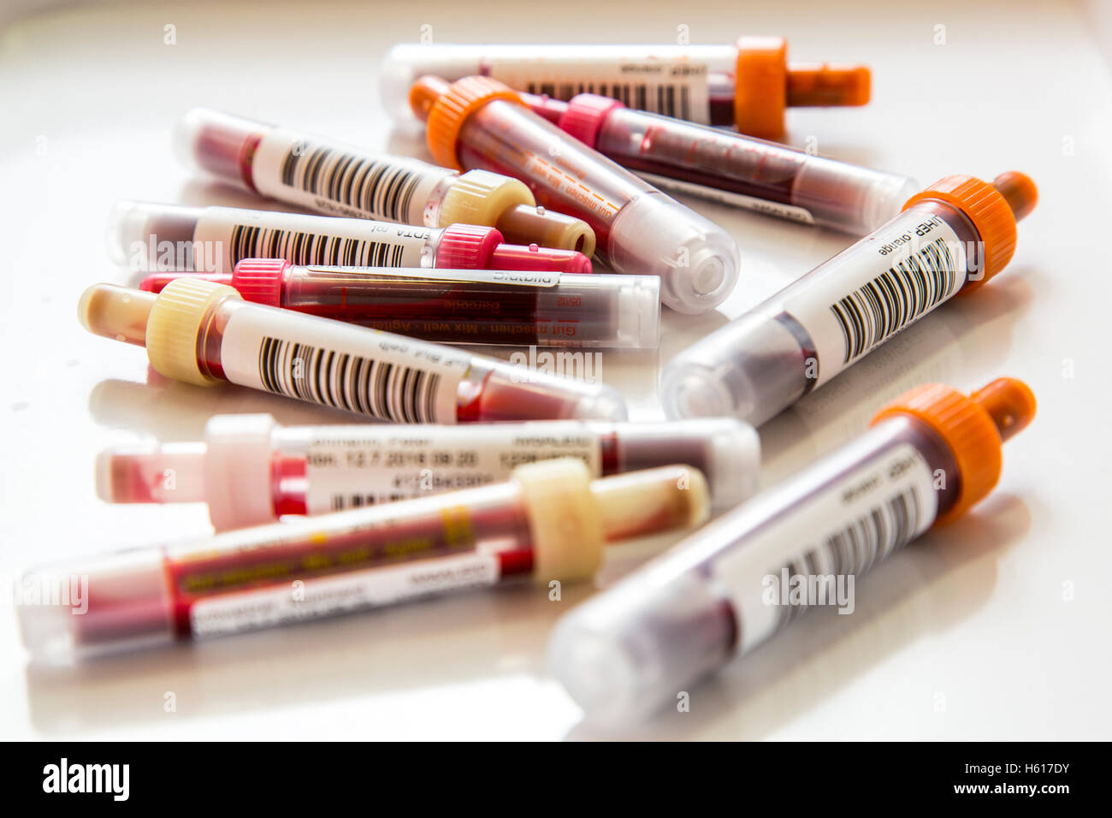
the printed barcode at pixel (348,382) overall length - 3 centimetres.
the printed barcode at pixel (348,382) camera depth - 28 centimetres.
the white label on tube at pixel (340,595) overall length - 4 centimetres.
